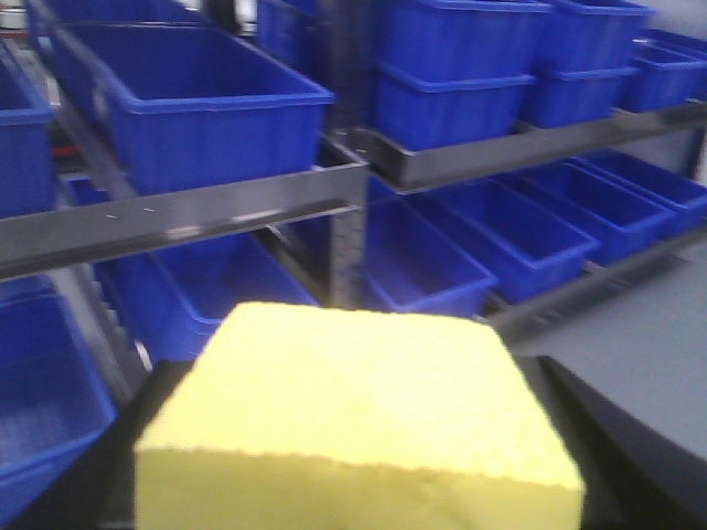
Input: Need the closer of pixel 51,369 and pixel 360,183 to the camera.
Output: pixel 360,183
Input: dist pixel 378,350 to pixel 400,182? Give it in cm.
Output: 100.2
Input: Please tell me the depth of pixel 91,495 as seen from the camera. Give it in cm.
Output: 8.0
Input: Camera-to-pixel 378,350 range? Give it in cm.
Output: 10.2
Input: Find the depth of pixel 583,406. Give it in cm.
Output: 9.7
